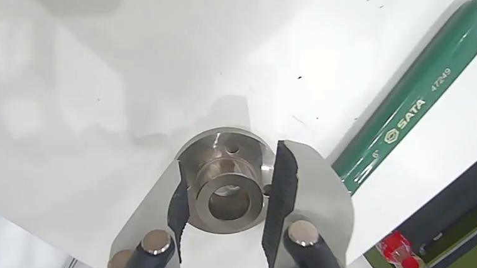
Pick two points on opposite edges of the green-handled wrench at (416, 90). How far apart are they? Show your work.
Real size ≈ 1.9 cm
Edges: (402, 78), (433, 104)
Size in pixels = √((433 - 402)² + (104 - 78)²) = 40 px
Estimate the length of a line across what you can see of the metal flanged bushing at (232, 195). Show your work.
Real size ≈ 4.3 cm
Edges: (221, 129), (238, 231)
Size in pixels = √((238 - 221)² + (231 - 129)²) = 103 px
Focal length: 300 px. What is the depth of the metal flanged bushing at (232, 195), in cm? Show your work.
Distance = focal length · real size / size in pixels = 300 · 4.3 / 103 = 12.5 cm
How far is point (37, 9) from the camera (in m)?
0.119
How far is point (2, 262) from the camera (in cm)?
48.3
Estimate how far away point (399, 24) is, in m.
0.133
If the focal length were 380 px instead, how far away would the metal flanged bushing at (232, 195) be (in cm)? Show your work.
Distance = focal length · real size / size in pixels = 380 · 4.3 / 103 = 15.9 cm
